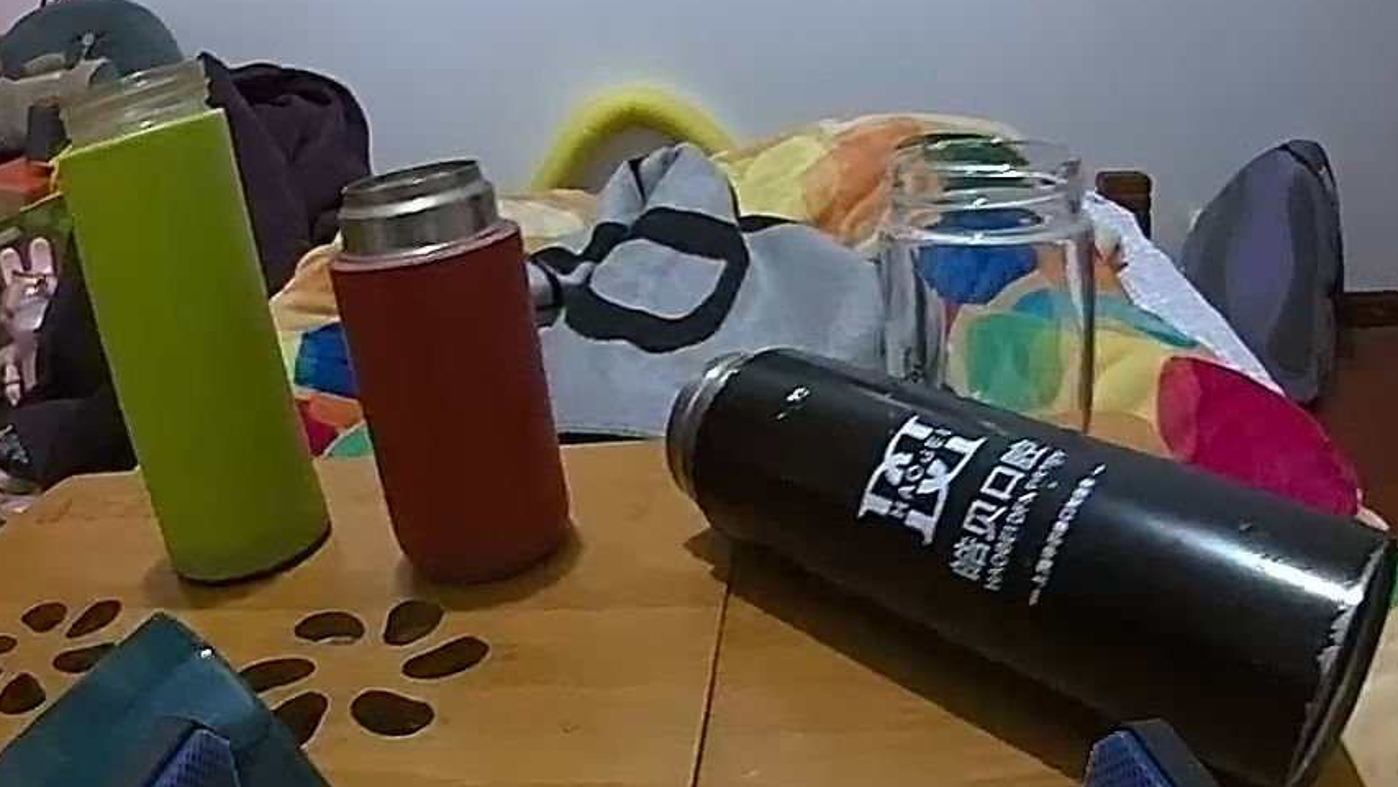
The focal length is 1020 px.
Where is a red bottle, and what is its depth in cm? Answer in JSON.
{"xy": [433, 281], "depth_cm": 28.5}
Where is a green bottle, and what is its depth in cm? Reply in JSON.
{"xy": [151, 171], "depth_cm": 29.0}
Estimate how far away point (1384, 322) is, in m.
1.779
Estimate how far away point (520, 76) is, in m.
1.780
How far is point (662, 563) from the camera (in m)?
0.323
